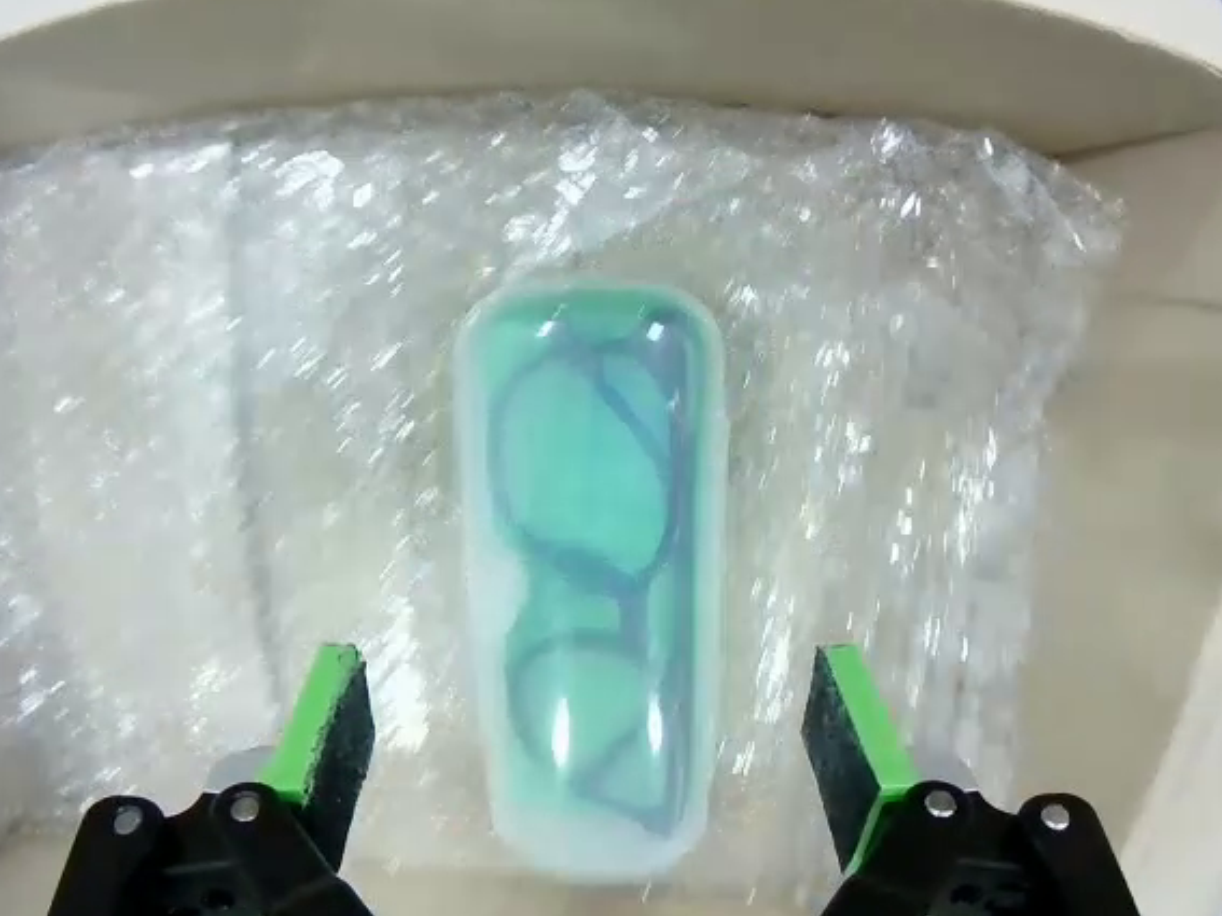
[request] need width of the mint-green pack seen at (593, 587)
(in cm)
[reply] 6.5 centimeters.
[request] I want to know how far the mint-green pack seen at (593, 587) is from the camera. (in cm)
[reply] 19.1 centimeters.
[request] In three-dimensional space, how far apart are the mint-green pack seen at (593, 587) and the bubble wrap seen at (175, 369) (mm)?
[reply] 131 millimeters.
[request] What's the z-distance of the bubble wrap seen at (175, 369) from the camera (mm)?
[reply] 195 millimeters.
